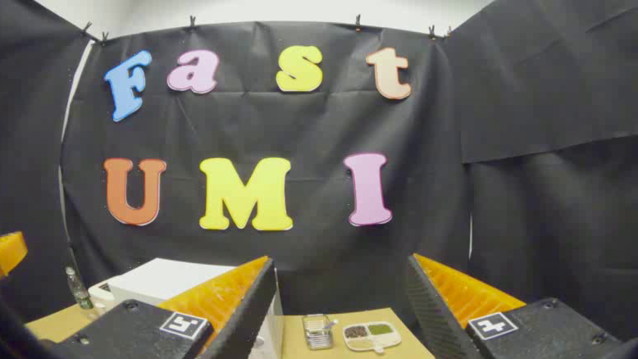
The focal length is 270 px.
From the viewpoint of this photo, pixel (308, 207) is 98.2 cm away.
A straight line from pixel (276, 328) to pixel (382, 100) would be 101.7 cm long.
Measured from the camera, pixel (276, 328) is 60.2 cm away.
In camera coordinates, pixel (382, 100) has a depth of 103.2 cm.
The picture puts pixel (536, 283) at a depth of 60.0 cm.
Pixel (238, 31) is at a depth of 98.3 cm.
